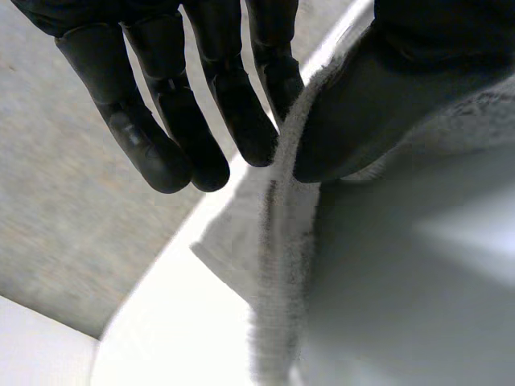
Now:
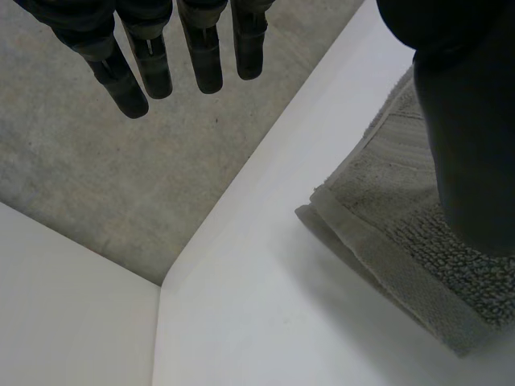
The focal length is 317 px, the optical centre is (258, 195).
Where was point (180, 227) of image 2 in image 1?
[125, 271]
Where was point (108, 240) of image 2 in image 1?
[39, 289]
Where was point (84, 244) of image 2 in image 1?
[9, 294]
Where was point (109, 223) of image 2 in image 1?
[41, 269]
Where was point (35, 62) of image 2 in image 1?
out of view
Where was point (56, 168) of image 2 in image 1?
out of view
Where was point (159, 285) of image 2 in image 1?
[98, 338]
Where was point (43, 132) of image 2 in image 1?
out of view
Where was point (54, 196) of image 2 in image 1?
out of view
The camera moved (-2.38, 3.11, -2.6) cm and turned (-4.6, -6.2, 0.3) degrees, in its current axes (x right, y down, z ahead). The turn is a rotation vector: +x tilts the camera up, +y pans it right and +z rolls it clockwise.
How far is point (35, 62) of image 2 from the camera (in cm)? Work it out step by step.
Match in image 1: out of view, so can't triangulate
Depth by eye ≈ 54.2 cm
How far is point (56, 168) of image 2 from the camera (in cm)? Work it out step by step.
Match in image 1: out of view, so can't triangulate
Depth by eye ≈ 58.7 cm
